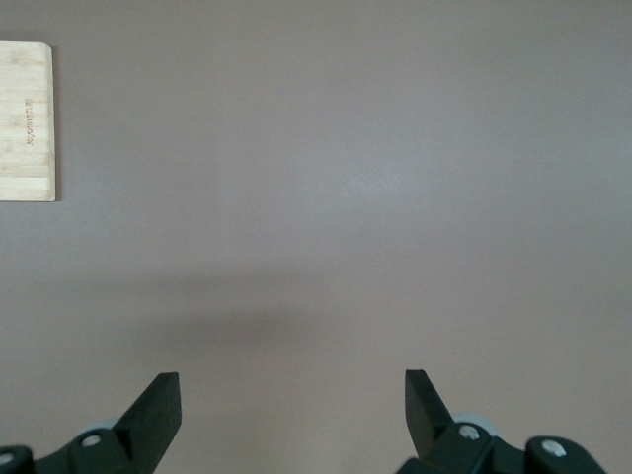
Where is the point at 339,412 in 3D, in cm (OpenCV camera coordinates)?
(3.4, 28.2, 61.8)

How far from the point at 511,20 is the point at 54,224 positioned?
0.785m

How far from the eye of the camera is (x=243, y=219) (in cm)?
60.0

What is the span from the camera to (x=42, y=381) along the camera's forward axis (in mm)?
605

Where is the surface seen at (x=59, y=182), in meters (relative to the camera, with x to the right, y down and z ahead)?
(-0.404, -0.088, 0.592)

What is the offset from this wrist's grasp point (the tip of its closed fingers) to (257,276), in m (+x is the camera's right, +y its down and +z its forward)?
(-0.086, 0.001, 0.441)

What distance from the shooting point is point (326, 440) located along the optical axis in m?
0.619

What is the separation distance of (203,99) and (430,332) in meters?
0.513

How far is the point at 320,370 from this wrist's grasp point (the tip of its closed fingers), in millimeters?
476

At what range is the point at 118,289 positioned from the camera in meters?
0.601

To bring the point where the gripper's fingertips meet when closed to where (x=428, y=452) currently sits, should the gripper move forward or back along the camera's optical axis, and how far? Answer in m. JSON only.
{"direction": "back", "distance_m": 0.067}

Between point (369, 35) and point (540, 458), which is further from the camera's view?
point (369, 35)

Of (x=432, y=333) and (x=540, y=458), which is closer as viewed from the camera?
(x=540, y=458)

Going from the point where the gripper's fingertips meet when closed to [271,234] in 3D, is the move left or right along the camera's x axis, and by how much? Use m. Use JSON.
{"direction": "left", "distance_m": 0.064}

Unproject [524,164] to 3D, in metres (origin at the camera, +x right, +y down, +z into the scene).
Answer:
(0.329, -0.118, 0.605)

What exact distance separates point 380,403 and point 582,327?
1.154 ft

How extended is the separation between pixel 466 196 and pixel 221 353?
0.463 m

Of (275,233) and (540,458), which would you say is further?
(275,233)

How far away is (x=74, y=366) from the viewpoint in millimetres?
605

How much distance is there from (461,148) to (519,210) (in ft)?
0.450

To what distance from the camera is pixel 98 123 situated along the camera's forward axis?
0.589 metres

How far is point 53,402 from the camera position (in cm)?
60.6

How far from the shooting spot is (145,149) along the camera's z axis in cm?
59.3

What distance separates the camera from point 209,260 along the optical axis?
602mm

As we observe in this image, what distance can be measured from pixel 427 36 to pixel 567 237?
391mm
